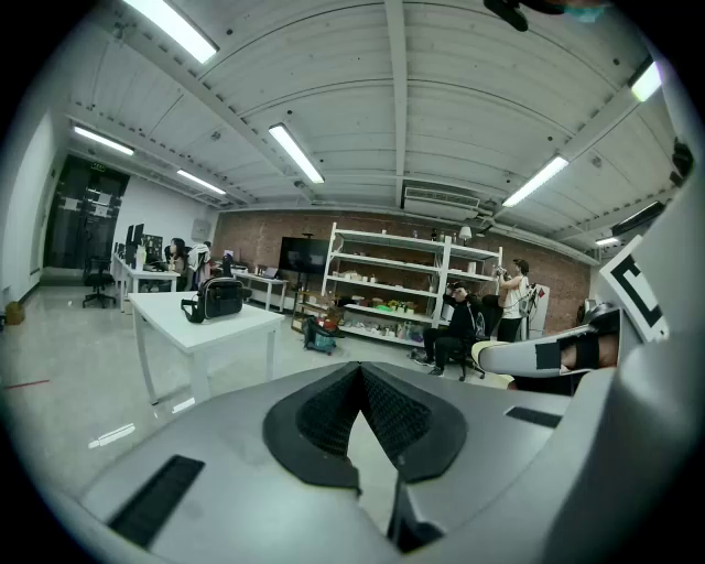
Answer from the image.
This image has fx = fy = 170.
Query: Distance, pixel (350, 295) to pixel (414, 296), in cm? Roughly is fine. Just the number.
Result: 124
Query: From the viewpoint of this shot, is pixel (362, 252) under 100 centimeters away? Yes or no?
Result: no
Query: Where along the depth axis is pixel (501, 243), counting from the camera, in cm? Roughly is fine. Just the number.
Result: 276
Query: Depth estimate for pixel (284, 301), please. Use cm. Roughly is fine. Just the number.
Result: 361
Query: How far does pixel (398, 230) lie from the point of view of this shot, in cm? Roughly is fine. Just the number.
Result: 322
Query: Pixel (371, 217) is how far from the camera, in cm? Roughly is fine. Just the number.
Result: 334
